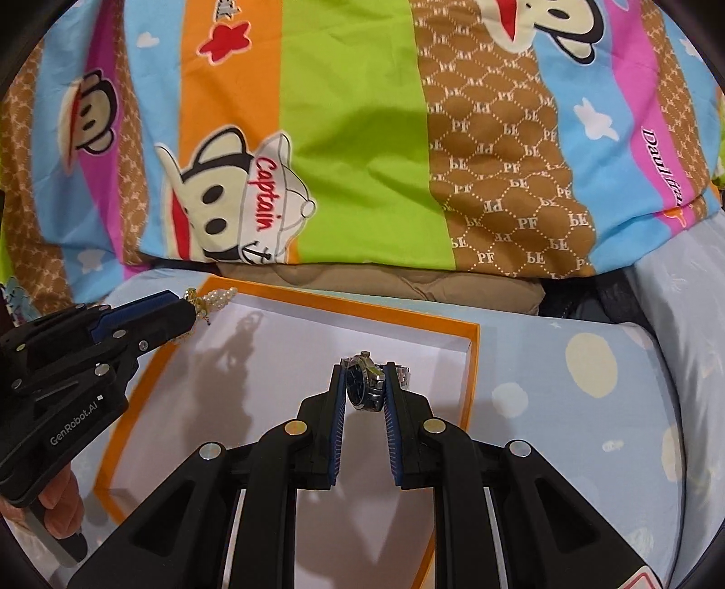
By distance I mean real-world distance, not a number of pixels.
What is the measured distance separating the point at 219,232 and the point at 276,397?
20.4 centimetres

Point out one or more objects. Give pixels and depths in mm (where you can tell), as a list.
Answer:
- silver wristwatch [365,383]: 109 mm
- pearls [213,299]
- light blue spotted bedcover [589,408]: 131 mm

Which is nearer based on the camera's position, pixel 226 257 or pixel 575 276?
pixel 575 276

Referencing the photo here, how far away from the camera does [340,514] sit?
0.119m

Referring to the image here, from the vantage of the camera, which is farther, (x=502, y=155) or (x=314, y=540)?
(x=502, y=155)

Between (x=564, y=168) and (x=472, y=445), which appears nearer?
(x=472, y=445)

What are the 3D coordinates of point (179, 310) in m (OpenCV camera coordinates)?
(-0.095, 0.003, 0.122)

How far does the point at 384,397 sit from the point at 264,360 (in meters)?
0.110

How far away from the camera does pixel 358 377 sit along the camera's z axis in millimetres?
114

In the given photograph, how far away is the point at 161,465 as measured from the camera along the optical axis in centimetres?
13.5

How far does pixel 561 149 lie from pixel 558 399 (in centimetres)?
23.6

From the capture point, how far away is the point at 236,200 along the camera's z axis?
10.70 inches

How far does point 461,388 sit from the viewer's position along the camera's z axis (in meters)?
0.154

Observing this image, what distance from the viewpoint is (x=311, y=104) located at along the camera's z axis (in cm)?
22.3

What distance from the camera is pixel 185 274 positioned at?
282 mm

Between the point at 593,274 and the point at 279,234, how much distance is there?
314 millimetres

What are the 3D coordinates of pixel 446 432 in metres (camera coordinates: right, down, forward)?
(0.023, 0.036, 0.072)

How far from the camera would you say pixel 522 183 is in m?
0.200
